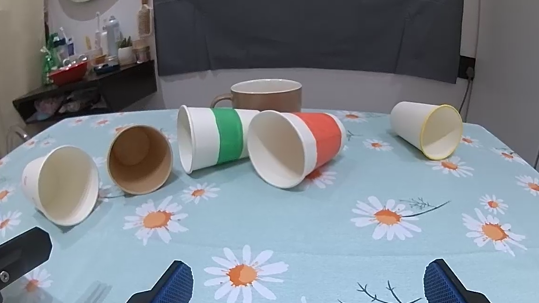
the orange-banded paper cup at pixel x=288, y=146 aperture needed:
9.4 cm.
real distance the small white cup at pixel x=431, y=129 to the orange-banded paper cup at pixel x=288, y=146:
19.3 cm.
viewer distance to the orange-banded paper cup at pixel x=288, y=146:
27.5 cm.
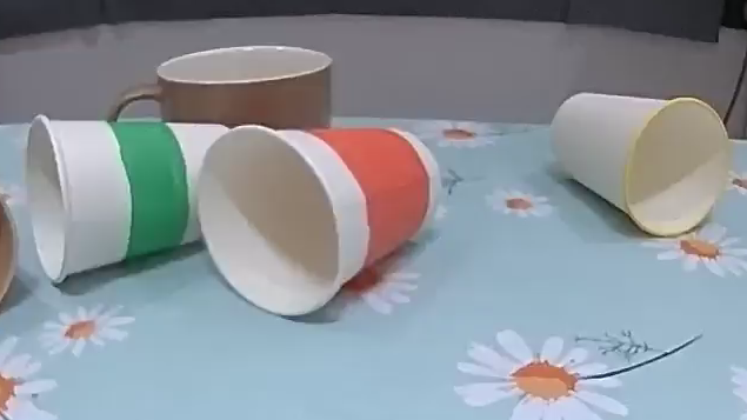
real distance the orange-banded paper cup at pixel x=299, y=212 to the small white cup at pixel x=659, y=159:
19.8 cm.
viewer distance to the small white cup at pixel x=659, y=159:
35.0 cm.
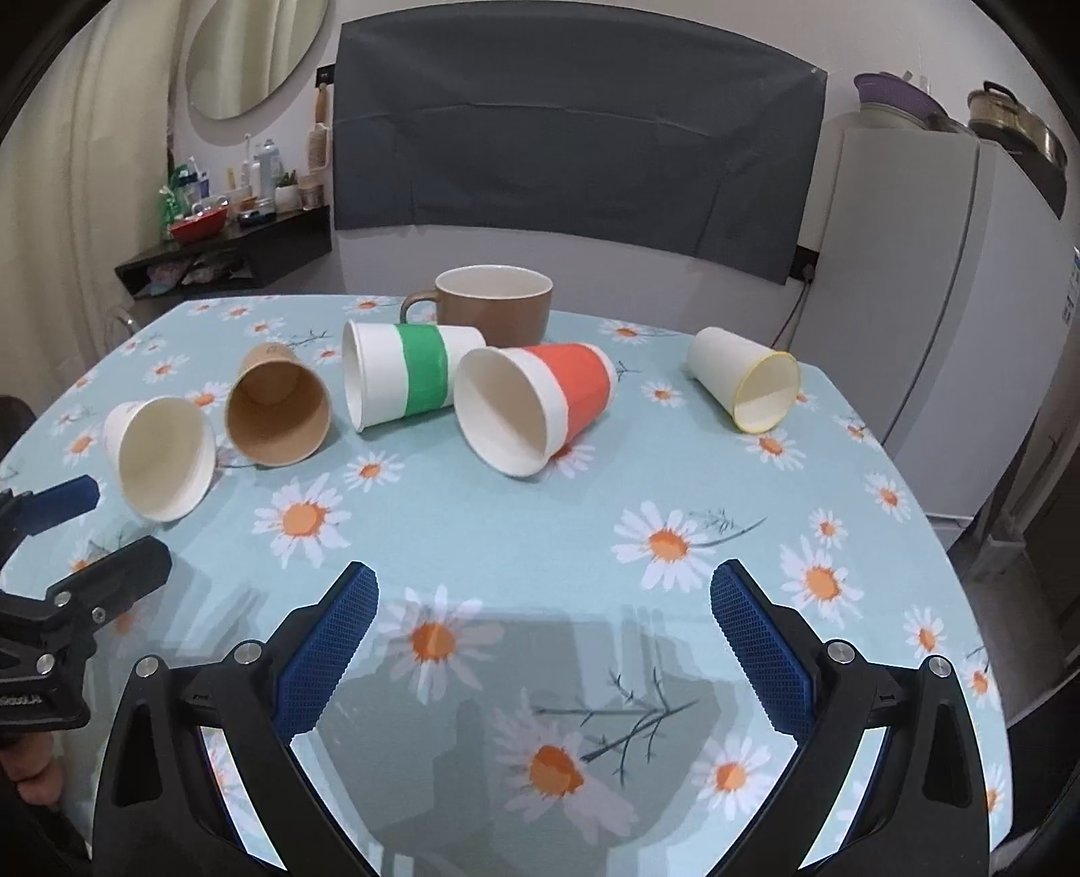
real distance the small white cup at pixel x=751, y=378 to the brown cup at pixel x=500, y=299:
20.2 cm.
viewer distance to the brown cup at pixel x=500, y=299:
29.3 cm.
